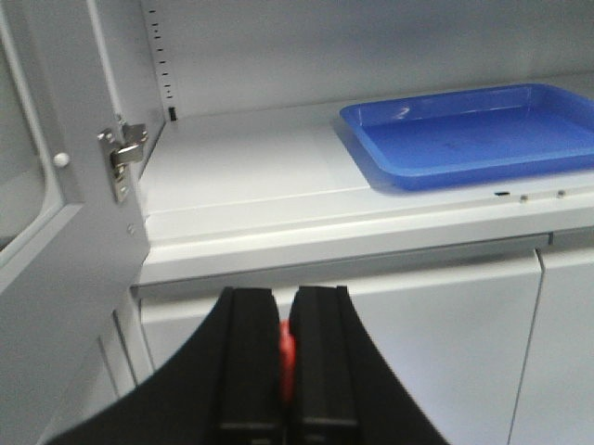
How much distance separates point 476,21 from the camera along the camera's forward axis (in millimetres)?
796

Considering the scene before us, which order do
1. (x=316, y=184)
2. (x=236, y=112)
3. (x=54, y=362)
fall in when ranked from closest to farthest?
1. (x=54, y=362)
2. (x=316, y=184)
3. (x=236, y=112)

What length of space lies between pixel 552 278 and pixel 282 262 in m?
0.285

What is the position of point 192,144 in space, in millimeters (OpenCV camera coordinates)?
(-142, -87, 691)

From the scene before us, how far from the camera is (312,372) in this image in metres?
0.083

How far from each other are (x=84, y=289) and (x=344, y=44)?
63.2cm

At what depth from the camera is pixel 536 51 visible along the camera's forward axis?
82.9cm

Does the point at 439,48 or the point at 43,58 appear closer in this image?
the point at 43,58

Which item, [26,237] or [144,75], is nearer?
[26,237]

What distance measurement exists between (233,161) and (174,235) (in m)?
0.185

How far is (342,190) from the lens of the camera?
0.515m

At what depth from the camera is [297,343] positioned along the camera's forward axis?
0.094 metres

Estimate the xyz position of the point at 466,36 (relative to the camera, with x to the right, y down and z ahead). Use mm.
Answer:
(313, -289, 805)

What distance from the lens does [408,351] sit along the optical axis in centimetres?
50.6

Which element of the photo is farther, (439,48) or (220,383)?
(439,48)

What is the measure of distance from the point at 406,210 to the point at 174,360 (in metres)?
0.410

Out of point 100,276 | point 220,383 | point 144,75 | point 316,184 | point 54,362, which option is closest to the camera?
point 220,383

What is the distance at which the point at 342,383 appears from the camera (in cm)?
8.0

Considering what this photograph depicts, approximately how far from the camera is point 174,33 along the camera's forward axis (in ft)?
2.464

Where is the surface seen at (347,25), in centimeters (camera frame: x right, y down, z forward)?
(10.2, -29.8, 77.6)

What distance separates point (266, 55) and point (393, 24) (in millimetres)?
221

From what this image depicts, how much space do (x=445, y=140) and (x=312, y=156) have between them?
17.8cm

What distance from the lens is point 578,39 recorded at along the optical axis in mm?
826
